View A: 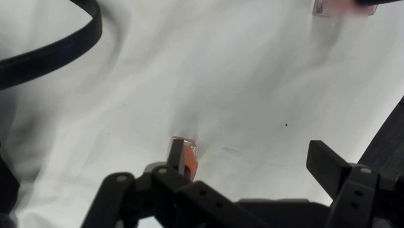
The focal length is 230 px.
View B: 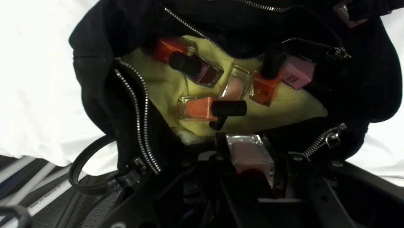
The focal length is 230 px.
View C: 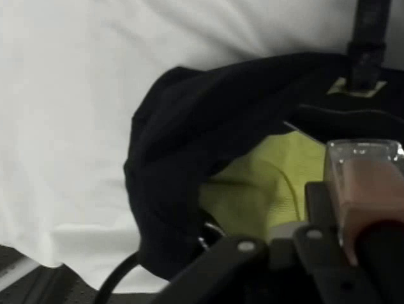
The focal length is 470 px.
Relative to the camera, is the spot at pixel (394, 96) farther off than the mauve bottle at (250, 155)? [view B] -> yes
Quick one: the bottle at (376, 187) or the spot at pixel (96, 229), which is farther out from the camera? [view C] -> spot at pixel (96, 229)
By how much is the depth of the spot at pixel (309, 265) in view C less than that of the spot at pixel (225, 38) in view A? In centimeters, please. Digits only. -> 10.6
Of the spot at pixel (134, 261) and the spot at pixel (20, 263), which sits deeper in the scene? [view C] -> spot at pixel (20, 263)
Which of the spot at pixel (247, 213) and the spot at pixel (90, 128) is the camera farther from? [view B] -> spot at pixel (90, 128)
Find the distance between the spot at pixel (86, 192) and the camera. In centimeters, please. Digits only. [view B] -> 22.3
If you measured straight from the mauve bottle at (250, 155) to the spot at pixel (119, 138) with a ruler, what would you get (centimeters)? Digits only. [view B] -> 10.1
